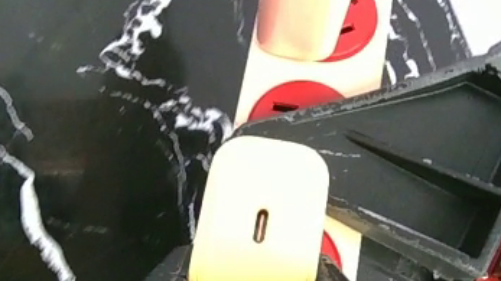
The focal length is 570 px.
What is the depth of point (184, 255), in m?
0.14
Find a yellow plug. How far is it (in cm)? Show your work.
Position in the image: (264, 205)
Opposite edges: (198, 220), (319, 241)
Size in the image = sqrt((319 - 198)**2 + (241 - 220)**2) = 123 px
Real size ~ 2.8 cm
Distance = focal length * real size / size in the image = 570 * 2.8 / 123 = 13.0 cm
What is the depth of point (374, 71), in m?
0.18
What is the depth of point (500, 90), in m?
0.17
